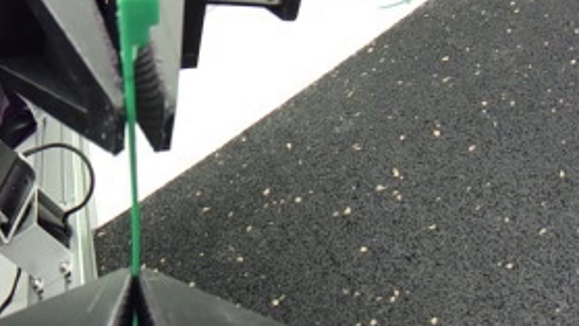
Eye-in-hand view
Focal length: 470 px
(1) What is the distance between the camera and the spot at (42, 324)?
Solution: It's 57 millimeters away.
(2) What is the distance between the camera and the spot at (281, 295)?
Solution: It's 352 millimeters away.
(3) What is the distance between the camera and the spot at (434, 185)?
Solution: It's 358 millimeters away.
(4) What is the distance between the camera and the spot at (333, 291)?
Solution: It's 337 millimeters away.
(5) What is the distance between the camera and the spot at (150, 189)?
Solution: It's 519 millimeters away.
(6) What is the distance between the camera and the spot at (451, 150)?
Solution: It's 371 millimeters away.
